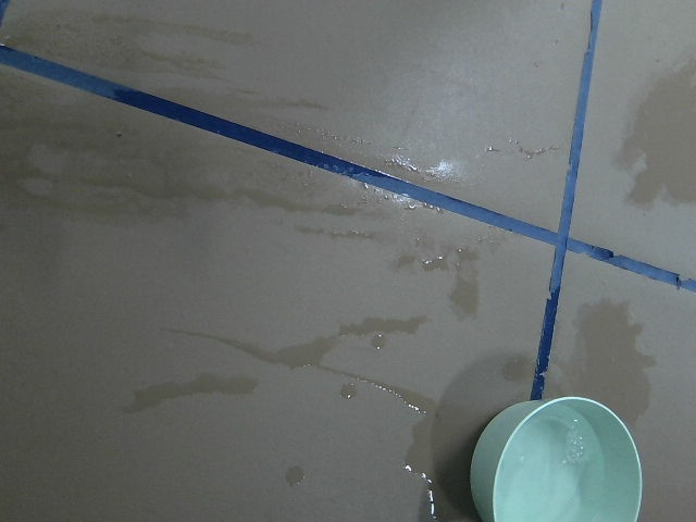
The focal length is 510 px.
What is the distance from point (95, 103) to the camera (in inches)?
11.30

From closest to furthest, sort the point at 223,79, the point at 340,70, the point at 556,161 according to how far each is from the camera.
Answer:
the point at 223,79 < the point at 340,70 < the point at 556,161

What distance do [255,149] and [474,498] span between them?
0.273 metres

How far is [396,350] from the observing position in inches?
13.33

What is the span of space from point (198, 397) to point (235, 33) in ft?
0.735

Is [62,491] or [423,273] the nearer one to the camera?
[62,491]

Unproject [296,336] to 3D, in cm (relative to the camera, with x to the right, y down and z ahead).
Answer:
(-3.3, 4.6, 31.7)

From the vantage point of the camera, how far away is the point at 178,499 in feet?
0.947

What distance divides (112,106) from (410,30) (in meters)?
0.205

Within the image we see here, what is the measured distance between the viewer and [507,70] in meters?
0.383

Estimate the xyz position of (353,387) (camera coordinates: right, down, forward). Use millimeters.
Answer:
(4, 80, 327)

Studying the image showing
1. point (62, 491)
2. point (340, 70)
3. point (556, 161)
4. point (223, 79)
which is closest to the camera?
point (62, 491)

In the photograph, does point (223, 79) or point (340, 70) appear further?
point (340, 70)

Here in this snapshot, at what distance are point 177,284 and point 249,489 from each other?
13.0 centimetres

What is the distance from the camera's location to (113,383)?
281 mm

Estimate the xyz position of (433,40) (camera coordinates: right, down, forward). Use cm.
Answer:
(6.1, -16.0, 36.3)

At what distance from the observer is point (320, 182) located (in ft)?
1.077

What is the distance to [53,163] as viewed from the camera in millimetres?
278

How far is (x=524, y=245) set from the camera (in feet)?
1.239

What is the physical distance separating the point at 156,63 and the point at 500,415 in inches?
12.56

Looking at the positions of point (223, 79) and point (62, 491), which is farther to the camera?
point (223, 79)

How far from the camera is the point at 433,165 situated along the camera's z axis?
1.169 ft

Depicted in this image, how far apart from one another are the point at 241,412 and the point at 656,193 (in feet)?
1.232
